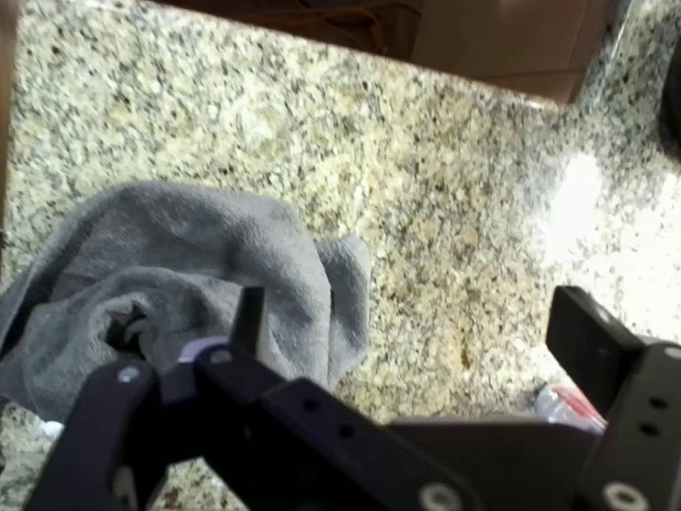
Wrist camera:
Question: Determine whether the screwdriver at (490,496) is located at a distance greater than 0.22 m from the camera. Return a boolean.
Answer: not in view

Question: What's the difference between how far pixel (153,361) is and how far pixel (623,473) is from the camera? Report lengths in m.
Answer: 0.386 m

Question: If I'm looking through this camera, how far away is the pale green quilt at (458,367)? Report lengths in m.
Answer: not in the image

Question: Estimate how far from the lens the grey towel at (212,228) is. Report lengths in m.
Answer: 0.478 m

